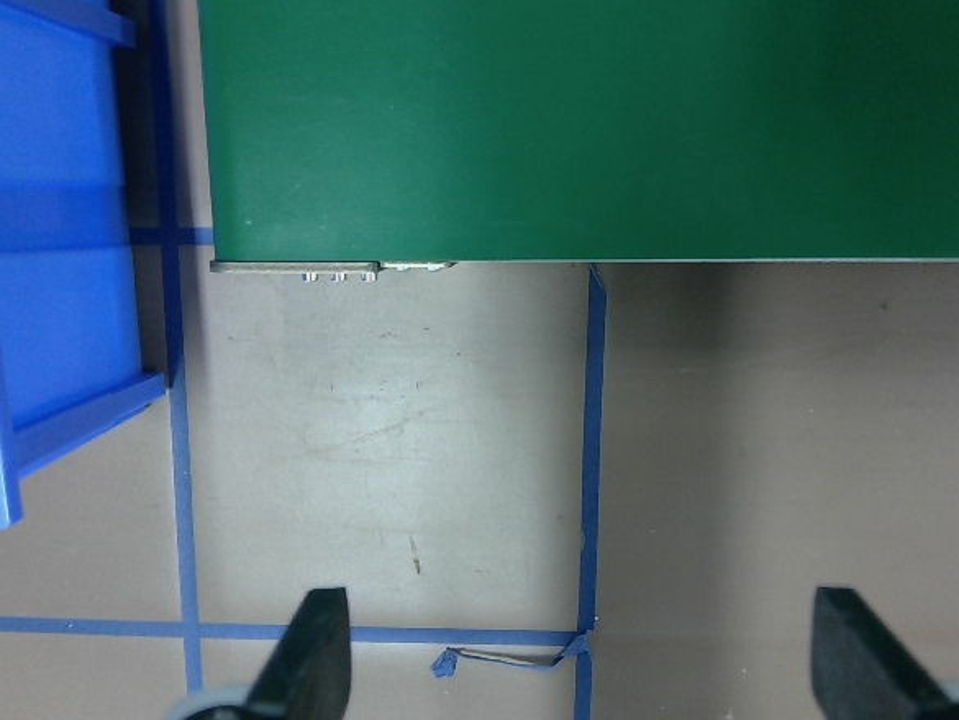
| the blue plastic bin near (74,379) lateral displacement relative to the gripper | Left 23.3 centimetres. |
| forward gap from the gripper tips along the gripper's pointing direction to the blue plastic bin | 20.6 centimetres. |
